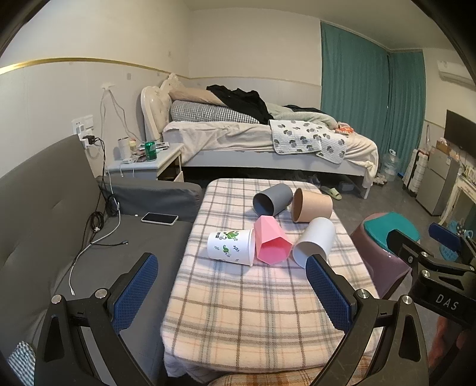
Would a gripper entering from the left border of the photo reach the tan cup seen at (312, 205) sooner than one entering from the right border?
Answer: no
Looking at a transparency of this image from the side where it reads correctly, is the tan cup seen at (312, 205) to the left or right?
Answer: right
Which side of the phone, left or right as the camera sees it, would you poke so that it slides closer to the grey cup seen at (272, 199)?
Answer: left
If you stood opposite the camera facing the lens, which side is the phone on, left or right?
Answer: right
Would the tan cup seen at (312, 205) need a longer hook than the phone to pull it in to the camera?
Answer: no
